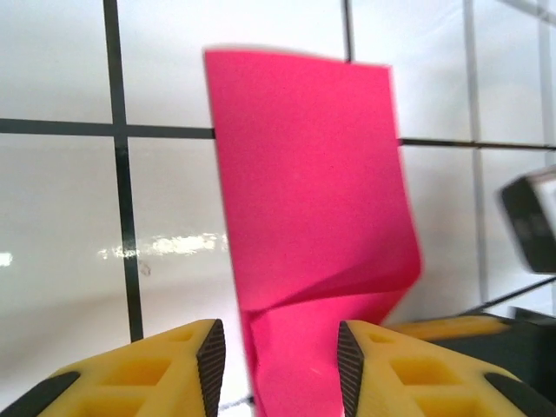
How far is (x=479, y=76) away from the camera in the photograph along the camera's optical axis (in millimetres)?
213

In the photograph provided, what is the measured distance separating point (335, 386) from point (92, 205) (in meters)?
0.122

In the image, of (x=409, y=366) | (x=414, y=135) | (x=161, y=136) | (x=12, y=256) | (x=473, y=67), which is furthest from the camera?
(x=473, y=67)

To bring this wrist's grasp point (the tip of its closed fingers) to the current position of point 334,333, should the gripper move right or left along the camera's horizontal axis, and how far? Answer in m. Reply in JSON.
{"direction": "right", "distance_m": 0.024}

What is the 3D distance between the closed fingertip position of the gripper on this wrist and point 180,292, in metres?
0.042

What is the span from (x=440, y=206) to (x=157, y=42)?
0.529ft

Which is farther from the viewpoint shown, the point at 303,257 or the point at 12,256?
the point at 303,257

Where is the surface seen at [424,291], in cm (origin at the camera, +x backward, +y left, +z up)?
(-18.3, -7.9, -4.3)

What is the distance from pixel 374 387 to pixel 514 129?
24.2 cm

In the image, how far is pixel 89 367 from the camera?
0.067 meters

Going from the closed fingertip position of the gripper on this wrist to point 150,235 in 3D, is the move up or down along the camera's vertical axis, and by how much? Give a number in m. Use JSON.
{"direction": "up", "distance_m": 0.026}

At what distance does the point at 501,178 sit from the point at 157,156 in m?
0.218

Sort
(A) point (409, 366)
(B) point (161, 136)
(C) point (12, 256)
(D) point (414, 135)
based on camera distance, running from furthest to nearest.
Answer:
(D) point (414, 135) > (B) point (161, 136) > (C) point (12, 256) > (A) point (409, 366)

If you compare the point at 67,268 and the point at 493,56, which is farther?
the point at 493,56

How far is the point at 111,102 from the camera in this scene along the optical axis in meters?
0.107

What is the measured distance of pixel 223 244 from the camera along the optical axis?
0.125 m

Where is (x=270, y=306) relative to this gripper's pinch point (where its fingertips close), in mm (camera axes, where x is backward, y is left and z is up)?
(-41, 4, -3)

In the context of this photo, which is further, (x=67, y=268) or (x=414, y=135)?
(x=414, y=135)

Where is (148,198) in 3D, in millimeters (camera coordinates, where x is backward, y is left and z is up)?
(-112, 42, 4)

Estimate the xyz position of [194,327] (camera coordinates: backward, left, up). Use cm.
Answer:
(-8.5, 2.0, -2.9)

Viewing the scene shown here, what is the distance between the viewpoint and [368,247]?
0.162 meters

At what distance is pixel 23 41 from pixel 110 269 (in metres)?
0.069

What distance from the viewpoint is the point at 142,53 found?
111 millimetres

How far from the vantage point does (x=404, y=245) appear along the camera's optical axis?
0.573ft

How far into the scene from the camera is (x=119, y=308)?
107mm

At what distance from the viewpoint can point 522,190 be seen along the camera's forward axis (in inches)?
5.71

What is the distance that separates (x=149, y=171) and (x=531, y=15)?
29.3cm
